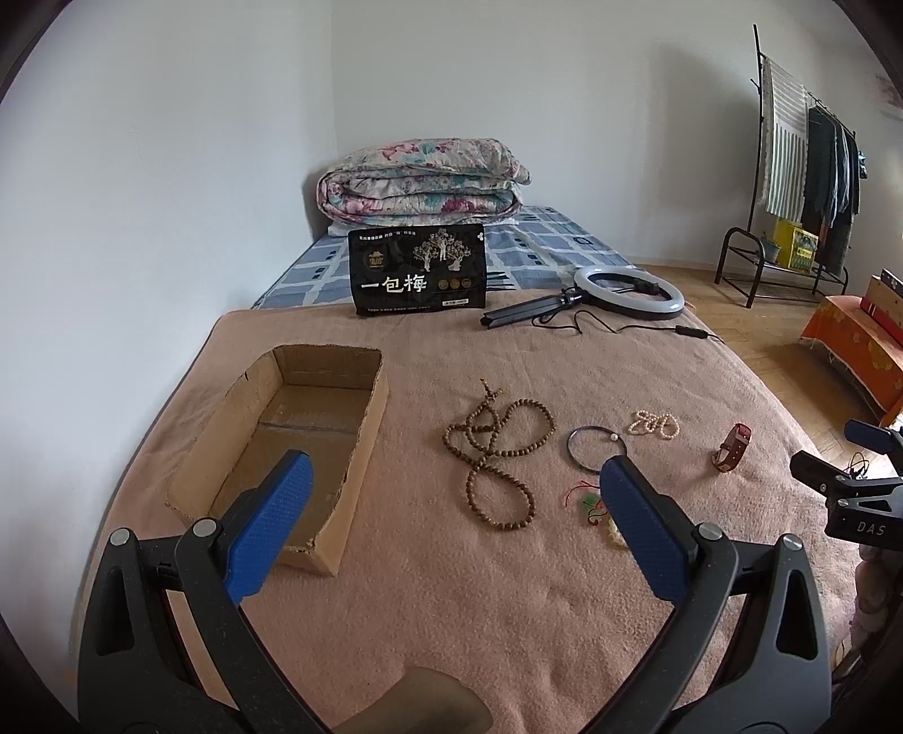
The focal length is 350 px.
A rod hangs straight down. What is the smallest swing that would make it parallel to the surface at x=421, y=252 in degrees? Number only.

13

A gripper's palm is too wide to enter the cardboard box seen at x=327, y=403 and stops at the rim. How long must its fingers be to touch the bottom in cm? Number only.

5.6

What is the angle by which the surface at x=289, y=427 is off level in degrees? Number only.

3

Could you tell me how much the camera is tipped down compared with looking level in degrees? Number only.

36

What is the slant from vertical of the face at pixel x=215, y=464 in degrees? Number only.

11

